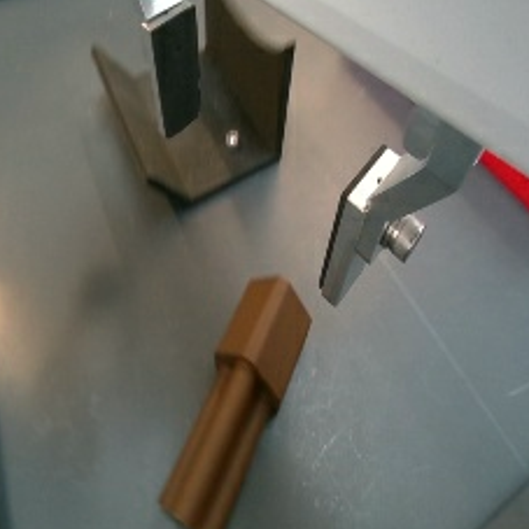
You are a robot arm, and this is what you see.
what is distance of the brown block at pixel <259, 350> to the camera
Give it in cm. Around 18 centimeters.
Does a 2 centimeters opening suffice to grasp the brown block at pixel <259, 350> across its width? no
